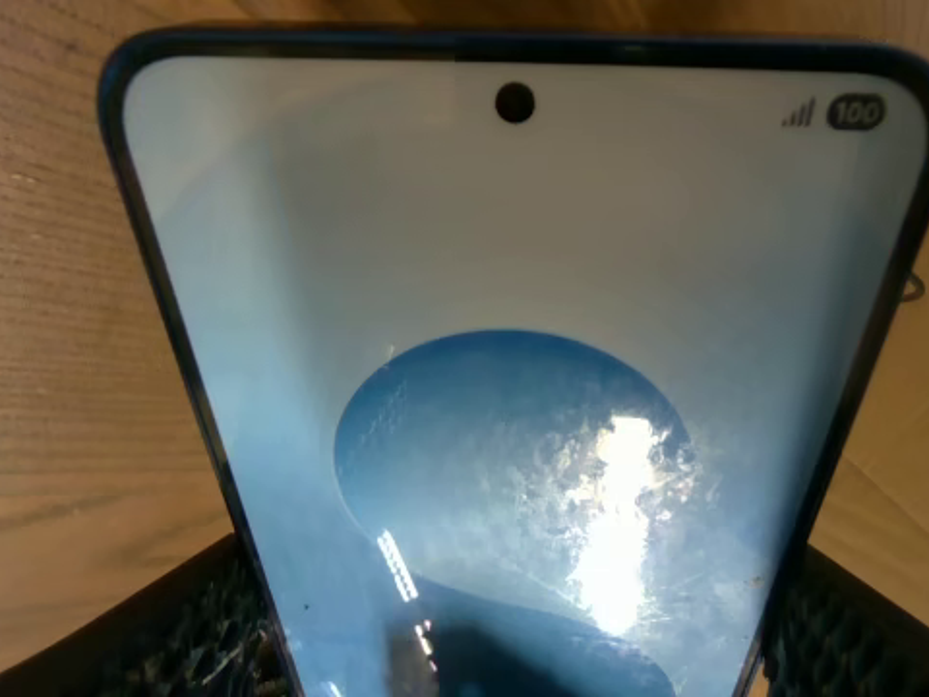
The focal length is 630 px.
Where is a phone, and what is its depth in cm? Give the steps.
Pixel: (527, 252)
Edge pixels: (180, 363), (873, 363)
Span in pixels = 873 - 180 = 693 px
Real span ≈ 7.9 cm
Distance = focal length · real span / span in pixels = 630 · 7.9 / 693 = 7.2 cm
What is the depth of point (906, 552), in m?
0.687
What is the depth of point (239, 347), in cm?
7.3
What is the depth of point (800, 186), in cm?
6.1
